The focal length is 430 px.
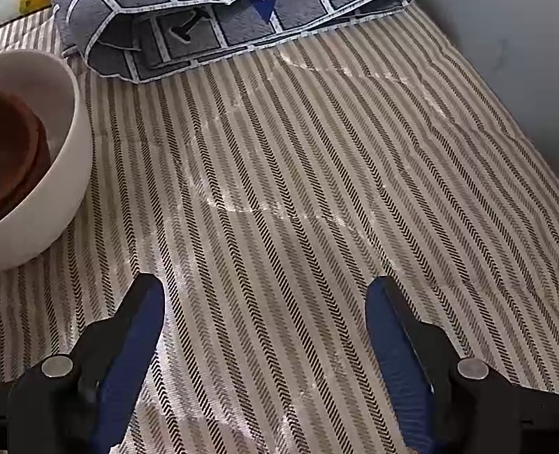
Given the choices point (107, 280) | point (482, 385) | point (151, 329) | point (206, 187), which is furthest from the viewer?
point (206, 187)

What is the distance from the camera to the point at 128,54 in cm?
25.2

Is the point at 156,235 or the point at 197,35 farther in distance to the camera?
the point at 197,35

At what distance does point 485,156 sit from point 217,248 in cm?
15.6

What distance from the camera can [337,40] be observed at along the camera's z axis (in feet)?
0.885

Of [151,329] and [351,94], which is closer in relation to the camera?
[151,329]

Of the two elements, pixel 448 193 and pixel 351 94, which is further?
pixel 351 94

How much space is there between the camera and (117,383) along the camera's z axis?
8.0cm

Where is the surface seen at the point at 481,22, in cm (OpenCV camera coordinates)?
(21.3, -20.4, 37.3)

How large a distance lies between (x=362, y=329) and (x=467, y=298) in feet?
0.173

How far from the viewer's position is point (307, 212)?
21.0 cm

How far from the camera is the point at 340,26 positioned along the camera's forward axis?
0.277m

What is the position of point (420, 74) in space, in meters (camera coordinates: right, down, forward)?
(0.092, -0.097, 0.255)

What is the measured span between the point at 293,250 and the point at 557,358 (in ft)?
0.464

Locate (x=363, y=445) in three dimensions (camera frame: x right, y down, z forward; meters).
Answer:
(0.034, 0.090, 0.158)

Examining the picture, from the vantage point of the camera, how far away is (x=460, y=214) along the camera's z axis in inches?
8.11

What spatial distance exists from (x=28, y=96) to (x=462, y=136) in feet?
0.811

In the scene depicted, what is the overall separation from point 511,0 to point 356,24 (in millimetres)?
178

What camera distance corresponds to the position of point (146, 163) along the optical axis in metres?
0.225

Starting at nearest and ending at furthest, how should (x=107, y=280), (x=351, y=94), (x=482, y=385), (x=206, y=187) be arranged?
(x=482, y=385), (x=107, y=280), (x=206, y=187), (x=351, y=94)

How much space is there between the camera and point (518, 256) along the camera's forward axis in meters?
0.193

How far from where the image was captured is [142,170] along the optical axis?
0.222m
